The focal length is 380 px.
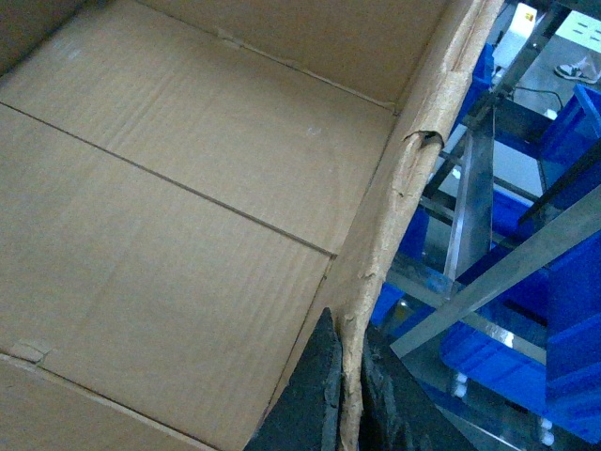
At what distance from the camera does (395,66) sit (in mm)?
295

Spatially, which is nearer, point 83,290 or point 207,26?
point 83,290

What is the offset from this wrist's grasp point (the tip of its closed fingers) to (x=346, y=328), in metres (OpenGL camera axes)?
(0.000, 0.001, 0.016)

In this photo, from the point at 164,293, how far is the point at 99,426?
0.269 feet

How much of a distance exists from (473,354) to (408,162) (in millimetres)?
890

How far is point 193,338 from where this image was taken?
0.794 ft

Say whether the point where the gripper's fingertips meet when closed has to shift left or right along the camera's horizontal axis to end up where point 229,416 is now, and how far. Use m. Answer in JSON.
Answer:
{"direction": "left", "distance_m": 0.056}

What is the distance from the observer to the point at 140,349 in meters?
0.236

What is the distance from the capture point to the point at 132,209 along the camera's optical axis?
0.874 ft

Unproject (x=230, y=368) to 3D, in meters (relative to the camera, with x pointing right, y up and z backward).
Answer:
(-0.049, -0.087, -0.238)

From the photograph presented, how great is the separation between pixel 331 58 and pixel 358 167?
0.095 m

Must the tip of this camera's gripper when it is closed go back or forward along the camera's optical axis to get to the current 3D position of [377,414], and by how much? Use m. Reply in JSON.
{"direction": "back", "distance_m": 0.033}

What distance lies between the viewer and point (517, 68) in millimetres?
948

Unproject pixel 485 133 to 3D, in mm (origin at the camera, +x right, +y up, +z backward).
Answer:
(441, 245, -928)

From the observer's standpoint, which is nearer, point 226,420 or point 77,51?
point 226,420

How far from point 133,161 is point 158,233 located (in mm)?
62

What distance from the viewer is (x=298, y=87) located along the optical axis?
1.059 ft

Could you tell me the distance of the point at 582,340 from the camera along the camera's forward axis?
17.98 inches

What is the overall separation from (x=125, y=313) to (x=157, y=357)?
36 millimetres

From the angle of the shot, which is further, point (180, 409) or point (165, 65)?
point (165, 65)

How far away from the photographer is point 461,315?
0.552 m

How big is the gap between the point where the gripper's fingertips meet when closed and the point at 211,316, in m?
0.167

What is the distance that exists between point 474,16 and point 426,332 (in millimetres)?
580

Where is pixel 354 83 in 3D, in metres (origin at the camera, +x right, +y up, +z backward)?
(0.040, 0.128, -0.321)

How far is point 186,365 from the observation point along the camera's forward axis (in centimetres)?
23.6
